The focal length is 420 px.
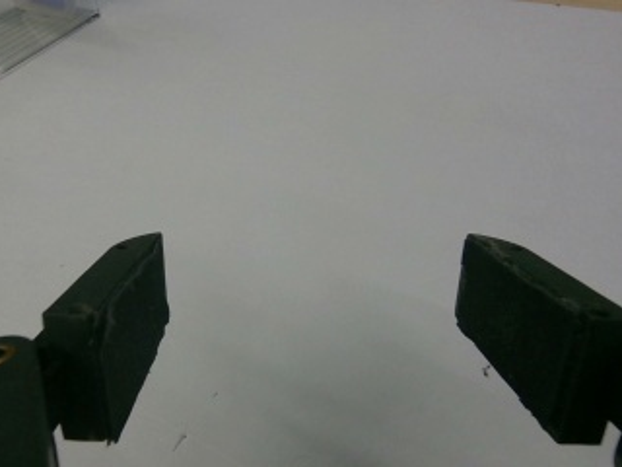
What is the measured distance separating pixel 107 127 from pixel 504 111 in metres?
0.239

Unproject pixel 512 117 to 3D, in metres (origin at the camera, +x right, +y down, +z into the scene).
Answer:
(0.114, -0.066, 0.251)

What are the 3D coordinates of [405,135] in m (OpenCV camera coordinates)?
(0.052, -0.055, 0.243)

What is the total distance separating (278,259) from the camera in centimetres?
18.9

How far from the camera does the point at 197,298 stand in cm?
17.7

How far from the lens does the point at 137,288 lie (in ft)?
0.253

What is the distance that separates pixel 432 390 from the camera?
0.504 feet

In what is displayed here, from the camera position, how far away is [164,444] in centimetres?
14.1

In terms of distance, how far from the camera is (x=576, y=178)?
0.219m

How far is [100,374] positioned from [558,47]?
34.0cm

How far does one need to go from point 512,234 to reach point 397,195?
0.054 m

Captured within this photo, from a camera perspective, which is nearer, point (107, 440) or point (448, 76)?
point (107, 440)

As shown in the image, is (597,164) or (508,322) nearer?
(508,322)

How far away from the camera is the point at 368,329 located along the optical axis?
0.168 m

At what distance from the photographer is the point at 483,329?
92 millimetres

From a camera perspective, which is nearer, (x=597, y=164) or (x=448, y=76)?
(x=597, y=164)

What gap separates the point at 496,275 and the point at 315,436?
9.0 cm
